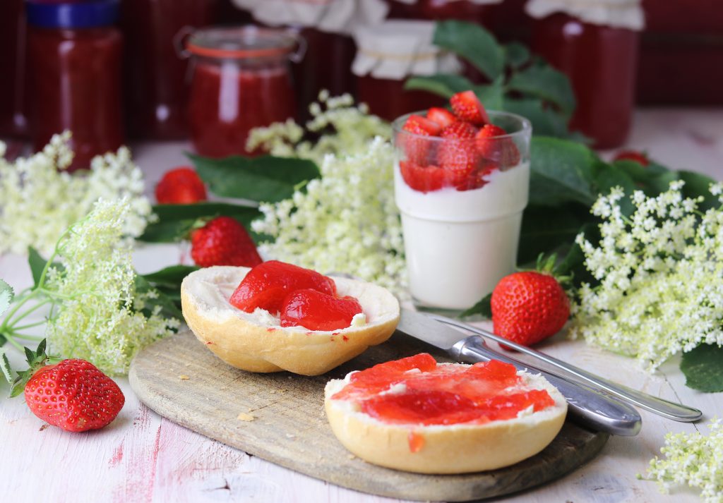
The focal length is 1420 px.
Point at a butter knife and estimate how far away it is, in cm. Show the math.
Pixel: (572, 391)
Edge pixels: (401, 316), (640, 428)
Apparent span = sqrt((640 - 401)**2 + (428 - 316)**2) = 264 px
True span ~ 11.0 cm
Distance = focal length * true span / apparent span = 1420 * 11.0 / 264 = 59.2 cm
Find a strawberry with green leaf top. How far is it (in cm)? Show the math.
Pixel: (68, 391)
Edge pixels: (19, 373), (118, 412)
Apparent span = sqrt((118 - 19)**2 + (412 - 373)**2) = 106 px
True span ~ 4.4 cm
Distance = focal length * true span / apparent span = 1420 * 4.4 / 106 = 58.9 cm
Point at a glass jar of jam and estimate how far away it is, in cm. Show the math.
Pixel: (238, 85)
Edge pixels: (205, 154), (265, 28)
Apparent span = sqrt((265 - 205)**2 + (154 - 28)**2) = 140 px
True span ~ 8.9 cm
Distance = focal length * true span / apparent span = 1420 * 8.9 / 140 = 90.3 cm
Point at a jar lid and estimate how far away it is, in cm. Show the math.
Pixel: (241, 42)
Edge pixels: (186, 44), (297, 42)
Apparent span = sqrt((297 - 186)**2 + (44 - 42)**2) = 111 px
True span ~ 7.0 cm
Distance = focal length * true span / apparent span = 1420 * 7.0 / 111 = 89.5 cm
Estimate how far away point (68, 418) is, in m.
0.582
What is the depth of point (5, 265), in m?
0.782
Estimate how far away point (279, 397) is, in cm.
61.1
